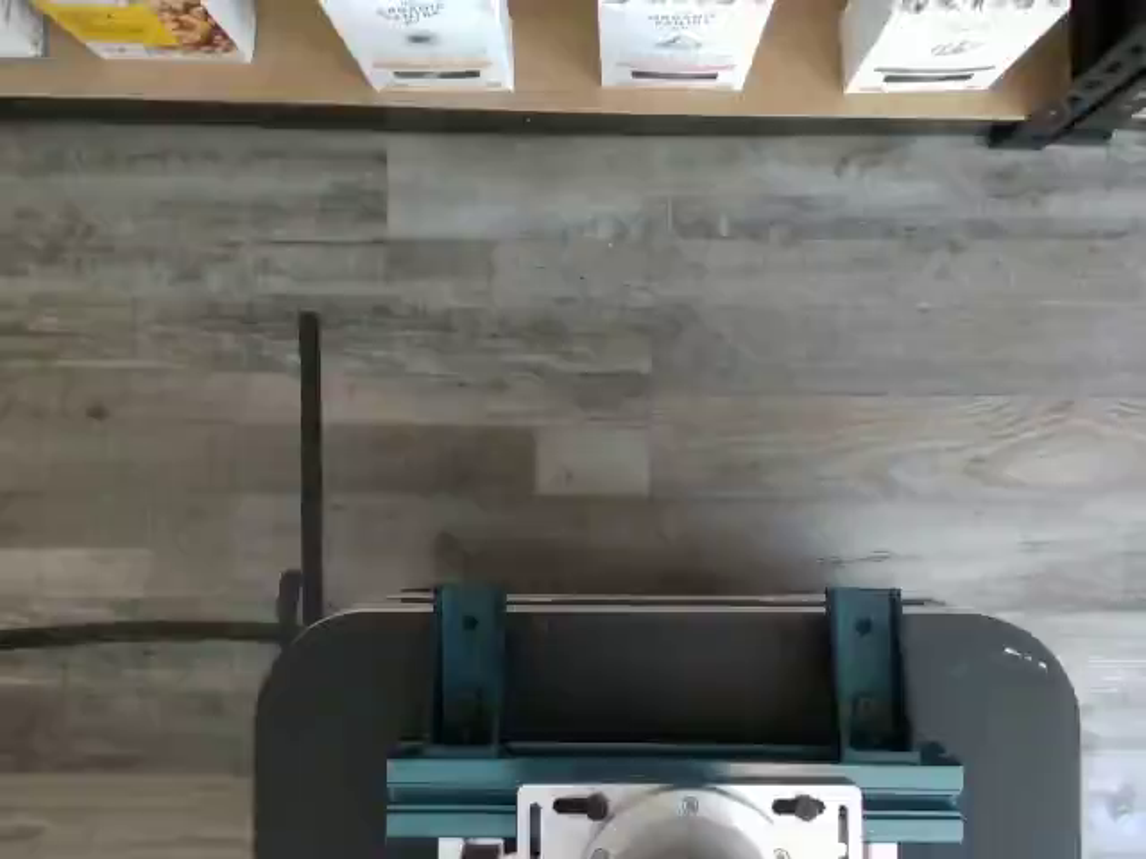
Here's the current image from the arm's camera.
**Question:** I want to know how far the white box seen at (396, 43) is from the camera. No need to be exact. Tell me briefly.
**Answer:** Roughly 82cm from the viewpoint.

